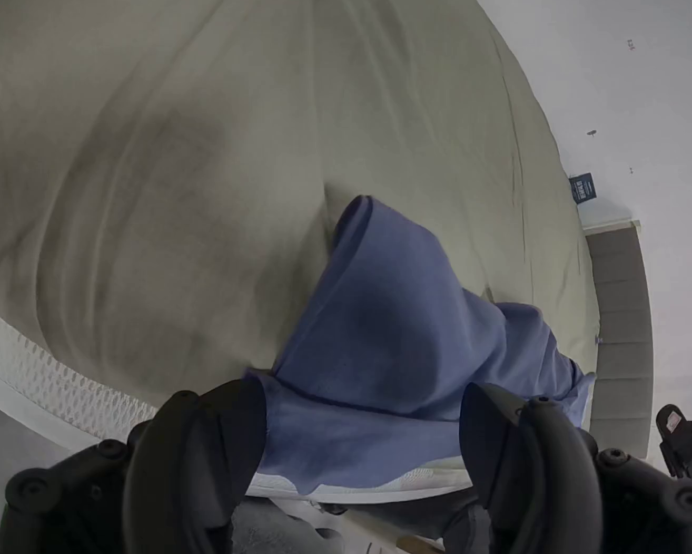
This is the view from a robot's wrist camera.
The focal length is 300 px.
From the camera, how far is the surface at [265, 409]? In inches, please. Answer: 4.5in
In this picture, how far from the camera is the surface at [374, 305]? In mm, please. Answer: 130mm
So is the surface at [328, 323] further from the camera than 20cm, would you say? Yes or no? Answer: no
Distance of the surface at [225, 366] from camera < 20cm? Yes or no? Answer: yes
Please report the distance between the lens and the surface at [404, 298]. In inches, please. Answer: 5.1in
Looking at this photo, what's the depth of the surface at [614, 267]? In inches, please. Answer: 41.2in
